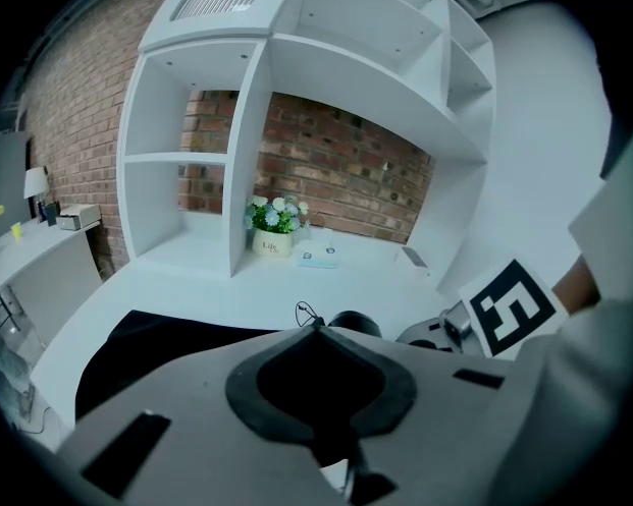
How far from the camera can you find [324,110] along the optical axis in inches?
17.01

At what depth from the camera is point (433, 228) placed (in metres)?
0.55

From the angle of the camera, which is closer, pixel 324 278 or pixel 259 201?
pixel 259 201

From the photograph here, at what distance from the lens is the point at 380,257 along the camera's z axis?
0.65 m

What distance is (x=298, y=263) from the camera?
1.472 feet

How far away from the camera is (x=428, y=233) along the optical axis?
57.2cm

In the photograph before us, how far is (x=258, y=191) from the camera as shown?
0.53 meters

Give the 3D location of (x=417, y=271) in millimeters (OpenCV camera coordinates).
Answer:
(393, 72, 536)

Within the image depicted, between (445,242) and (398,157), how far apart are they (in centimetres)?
40.8

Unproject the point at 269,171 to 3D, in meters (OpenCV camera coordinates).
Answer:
(-0.170, -0.297, 0.506)

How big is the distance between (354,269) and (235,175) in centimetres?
43.4

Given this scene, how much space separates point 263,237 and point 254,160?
0.22 m

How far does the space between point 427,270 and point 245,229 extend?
69.0 centimetres

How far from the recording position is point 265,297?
0.32 meters

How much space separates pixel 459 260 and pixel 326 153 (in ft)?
2.07

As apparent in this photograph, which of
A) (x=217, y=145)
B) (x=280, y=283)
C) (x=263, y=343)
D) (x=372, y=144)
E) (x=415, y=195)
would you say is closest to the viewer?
(x=263, y=343)

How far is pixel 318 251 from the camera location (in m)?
0.45

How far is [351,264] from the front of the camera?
1.775ft

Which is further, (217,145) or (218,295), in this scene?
(217,145)

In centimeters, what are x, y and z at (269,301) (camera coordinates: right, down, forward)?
(-9.9, 10.3, 30.8)

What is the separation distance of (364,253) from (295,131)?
21.22 inches

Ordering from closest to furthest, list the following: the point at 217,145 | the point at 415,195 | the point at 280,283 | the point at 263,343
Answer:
the point at 263,343, the point at 280,283, the point at 217,145, the point at 415,195

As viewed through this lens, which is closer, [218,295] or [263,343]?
[263,343]
